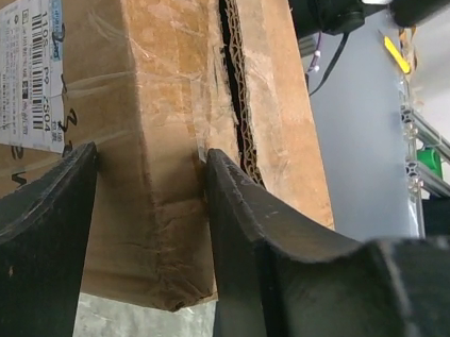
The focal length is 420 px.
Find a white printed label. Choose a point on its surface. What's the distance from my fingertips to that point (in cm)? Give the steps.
Where the fingertips would meet: pixel (151, 157), depth ≈ 14.9 cm
White printed label: pixel (16, 88), depth ≈ 21.0 cm
Forward = object depth − fingertip depth = 21.0 − 14.9 = 6.1 cm
Right of the fingertips ≈ -7.1 cm
Down from the fingertips ≈ -2.7 cm
Total distance = √(forward² + right² + down²) = √(6.1² + (-7.1)² + (-2.7)²) = 9.7 cm
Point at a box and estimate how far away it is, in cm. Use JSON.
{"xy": [134, 33], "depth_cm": 14.1}
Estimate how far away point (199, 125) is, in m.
0.148
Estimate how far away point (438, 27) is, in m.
1.028
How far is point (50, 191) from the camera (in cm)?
10.0
